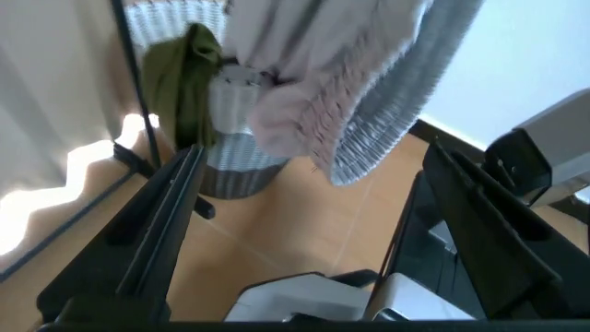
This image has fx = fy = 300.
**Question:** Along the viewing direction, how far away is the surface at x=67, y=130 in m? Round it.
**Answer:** 0.78

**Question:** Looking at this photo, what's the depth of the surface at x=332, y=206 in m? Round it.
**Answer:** 1.02

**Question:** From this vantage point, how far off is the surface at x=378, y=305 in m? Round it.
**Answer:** 0.35

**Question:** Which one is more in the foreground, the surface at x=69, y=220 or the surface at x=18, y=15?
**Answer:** surface at x=18, y=15

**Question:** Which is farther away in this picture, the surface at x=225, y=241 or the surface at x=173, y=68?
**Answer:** surface at x=225, y=241

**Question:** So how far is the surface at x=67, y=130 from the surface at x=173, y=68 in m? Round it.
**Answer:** 0.48

